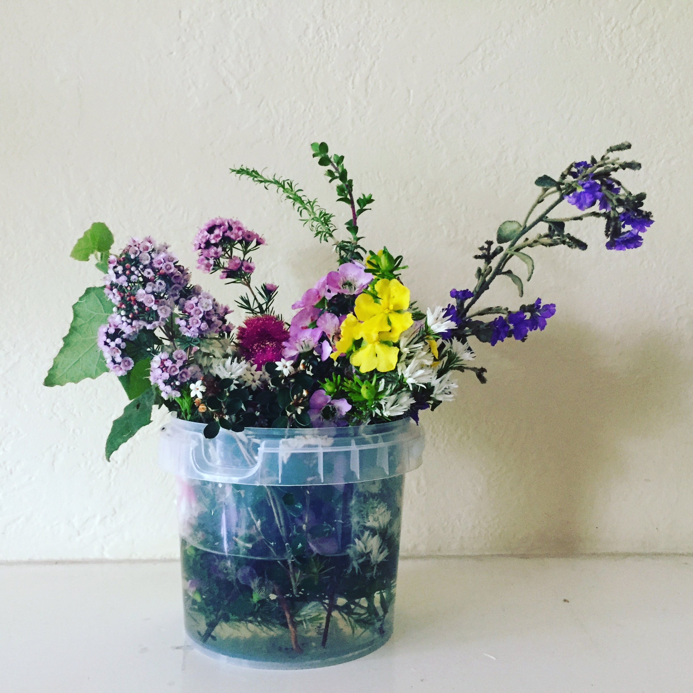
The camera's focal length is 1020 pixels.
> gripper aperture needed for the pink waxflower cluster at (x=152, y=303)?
64 millimetres
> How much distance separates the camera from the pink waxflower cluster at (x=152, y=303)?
495 millimetres
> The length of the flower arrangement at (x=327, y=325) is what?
300 millimetres
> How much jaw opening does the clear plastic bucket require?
120 millimetres
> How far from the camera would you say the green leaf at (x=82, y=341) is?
524 millimetres
